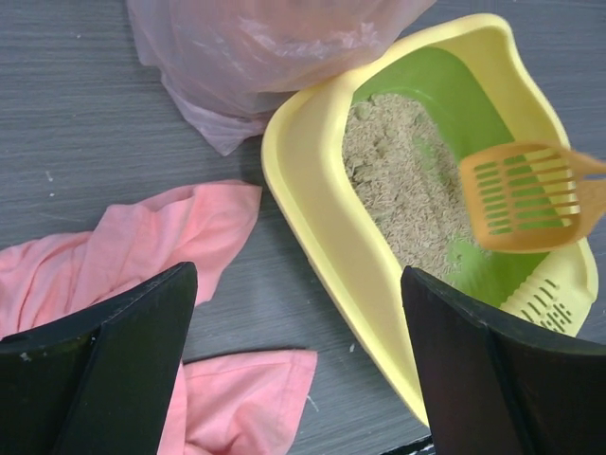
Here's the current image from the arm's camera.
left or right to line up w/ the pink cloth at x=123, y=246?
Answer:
left
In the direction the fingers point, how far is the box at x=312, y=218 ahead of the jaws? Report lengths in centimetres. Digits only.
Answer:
12.3
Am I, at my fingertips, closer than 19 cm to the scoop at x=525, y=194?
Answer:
No
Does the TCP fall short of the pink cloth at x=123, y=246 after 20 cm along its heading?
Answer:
No
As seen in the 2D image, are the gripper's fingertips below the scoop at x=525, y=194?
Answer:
Yes
